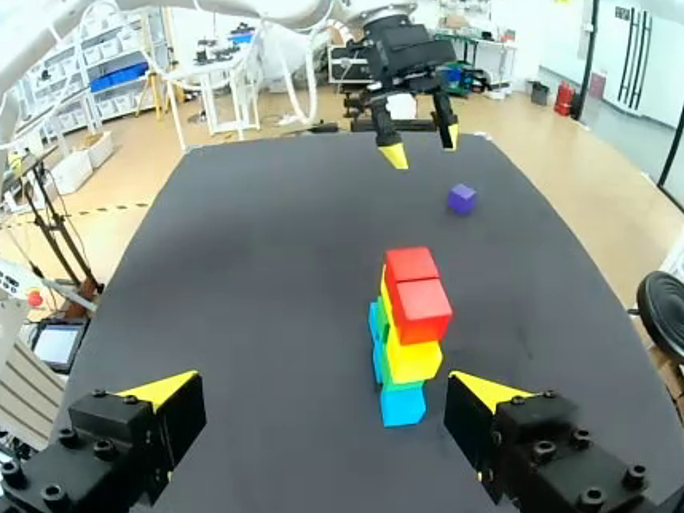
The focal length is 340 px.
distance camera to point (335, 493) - 8 in
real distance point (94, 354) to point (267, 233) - 11 in
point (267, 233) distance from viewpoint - 17 in
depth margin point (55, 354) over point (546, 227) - 9 in
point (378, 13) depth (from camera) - 13 in
